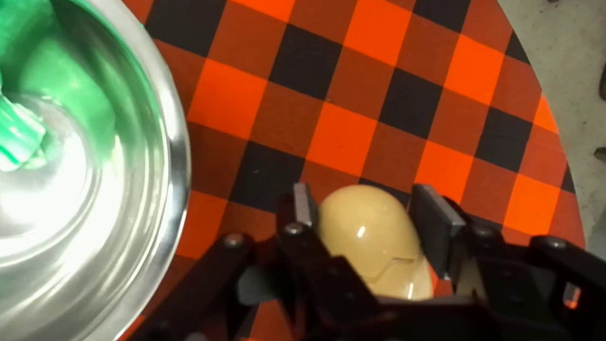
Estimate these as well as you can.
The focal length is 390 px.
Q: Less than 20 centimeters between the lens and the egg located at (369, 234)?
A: Yes.
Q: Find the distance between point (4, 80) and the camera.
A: Around 20.3 centimeters.
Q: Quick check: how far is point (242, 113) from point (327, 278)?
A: Around 17.2 centimeters.
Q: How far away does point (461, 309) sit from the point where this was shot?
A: Around 9.7 centimeters.
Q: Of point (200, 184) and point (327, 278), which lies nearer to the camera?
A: Point (327, 278).
